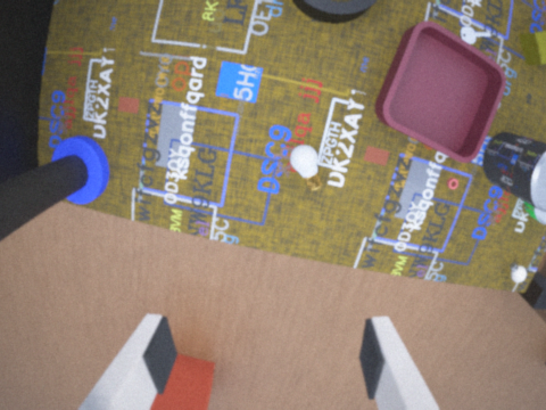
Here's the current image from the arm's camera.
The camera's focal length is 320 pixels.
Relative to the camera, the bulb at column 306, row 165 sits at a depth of 0.337m.
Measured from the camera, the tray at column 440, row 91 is 0.323m away.
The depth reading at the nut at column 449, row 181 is 0.357m.
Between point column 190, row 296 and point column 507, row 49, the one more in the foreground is point column 507, row 49.
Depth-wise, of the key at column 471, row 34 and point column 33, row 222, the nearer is the key at column 471, row 34.
